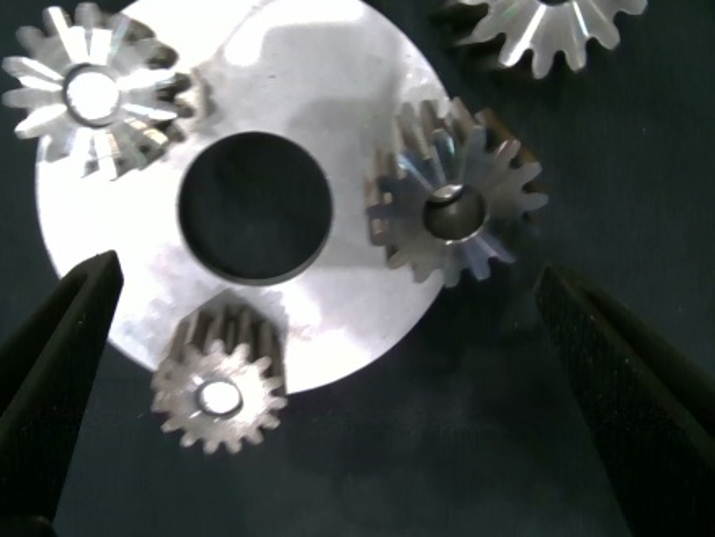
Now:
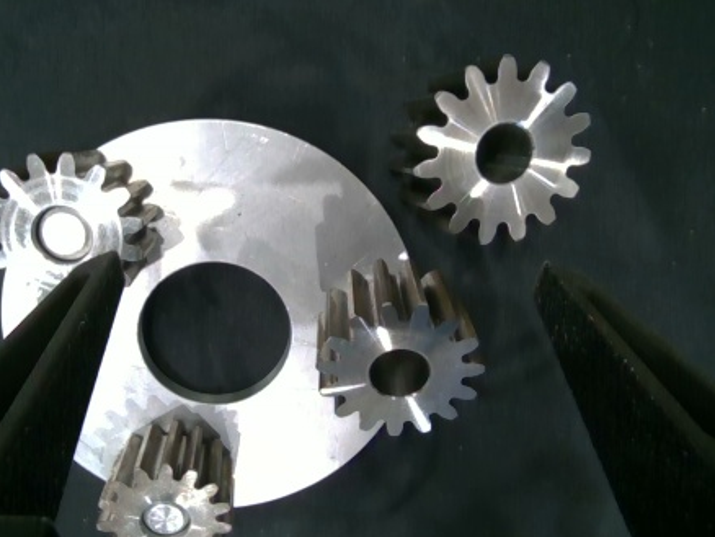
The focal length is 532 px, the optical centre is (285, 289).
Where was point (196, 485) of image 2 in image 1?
[247, 360]
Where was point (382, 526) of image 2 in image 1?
[437, 409]
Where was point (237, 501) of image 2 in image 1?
[290, 383]
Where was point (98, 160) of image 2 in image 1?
[120, 18]
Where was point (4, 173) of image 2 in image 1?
[22, 31]
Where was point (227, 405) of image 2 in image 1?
[273, 287]
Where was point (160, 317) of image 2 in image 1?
[197, 200]
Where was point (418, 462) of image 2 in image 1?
[472, 340]
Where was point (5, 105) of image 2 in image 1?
out of view
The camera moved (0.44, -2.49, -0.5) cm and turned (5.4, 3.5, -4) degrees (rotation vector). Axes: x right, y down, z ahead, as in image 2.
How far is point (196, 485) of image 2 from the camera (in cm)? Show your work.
Match in image 1: (247, 360)
Lens distortion: small
Without the rotation = (247, 360) rotated by (-5.4, -3.5, 4) degrees = (206, 408)
Disparity in y = 408 - 485 = -77 px
Pixels from centre = 408 - 289 = 119 px
Depth = (focal length * move down - pixels from centre * move ahead) / disparity = (532 * (-2.49) - 119 * (-0.5)) / (-77) = (-1324.68 - (-59.5)) / (-77) = -1265.18 / (-77) = 16.4 cm
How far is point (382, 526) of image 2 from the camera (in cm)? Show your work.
Match in image 1: (437, 409)
Lens distortion: small
Without the rotation = (437, 409) rotated by (-5.4, -3.5, 4) degrees = (395, 470)
Disparity in y = 470 - 526 = -56 px
Pixels from centre = 470 - 289 = 181 px
Depth = (focal length * move down - pixels from centre * move ahead) / disparity = (532 * (-2.49) - 181 * (-0.5)) / (-56) = (-1324.68 - (-90.5)) / (-56) = -1234.18 / (-56) = 22.0 cm
